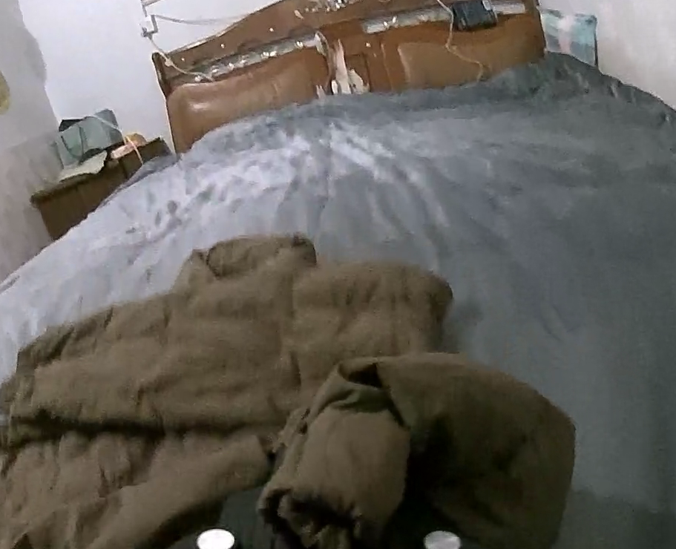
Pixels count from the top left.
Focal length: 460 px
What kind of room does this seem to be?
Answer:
A bedroom
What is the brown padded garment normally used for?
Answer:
Keeping warm in cold weather
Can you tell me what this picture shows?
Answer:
A brown padded jacket lies partly folded on a bed with a grey-blue cover, with a worn wooden headboard behind it and a small cabinet to the left.
How far from the camera would you say the surface at x=561, y=360 is? I need it in cm. Just the number.
Answer:
34.1
